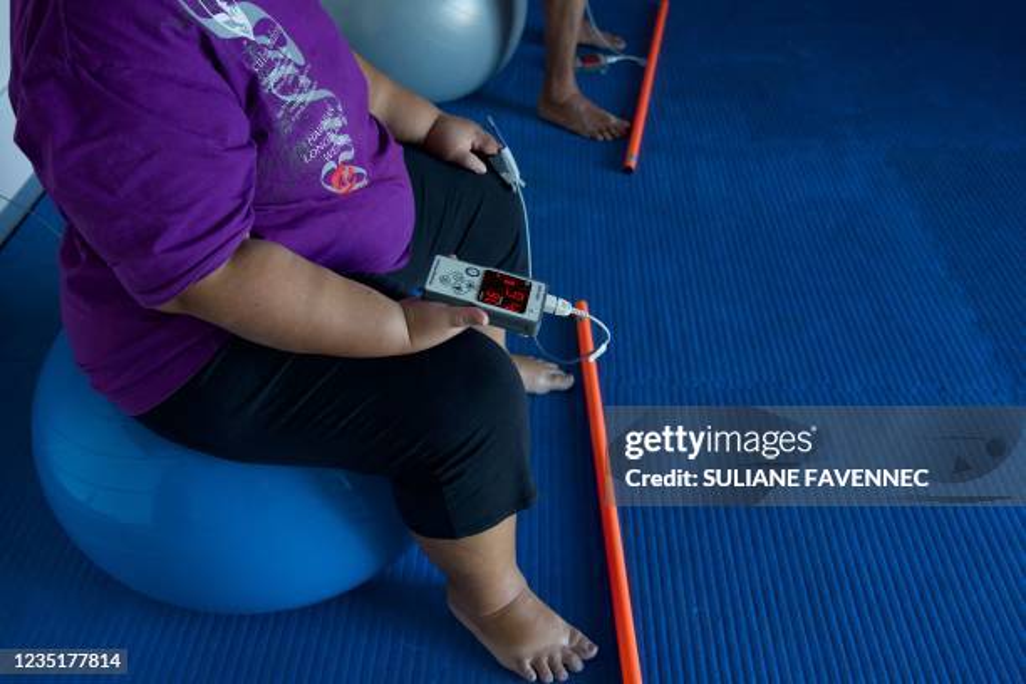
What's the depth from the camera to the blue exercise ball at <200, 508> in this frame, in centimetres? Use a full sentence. The depth of the blue exercise ball at <200, 508> is 160.8 cm.
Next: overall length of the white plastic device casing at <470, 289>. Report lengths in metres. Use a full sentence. Based on the photo, the length of the white plastic device casing at <470, 289> is estimated at 0.163 m.
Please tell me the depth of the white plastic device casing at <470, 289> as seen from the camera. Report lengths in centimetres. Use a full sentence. Seen from the camera, the white plastic device casing at <470, 289> lies at a depth of 154.7 cm.
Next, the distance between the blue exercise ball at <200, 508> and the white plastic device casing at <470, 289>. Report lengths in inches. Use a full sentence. As the crow flies, the blue exercise ball at <200, 508> to the white plastic device casing at <470, 289> is 19.4 in.
